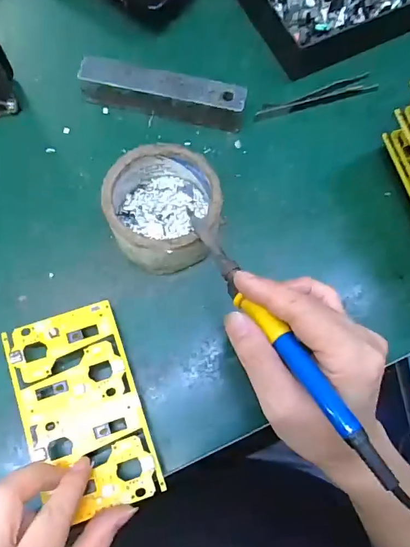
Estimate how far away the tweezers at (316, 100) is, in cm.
37.3
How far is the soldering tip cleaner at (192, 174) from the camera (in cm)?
32.1
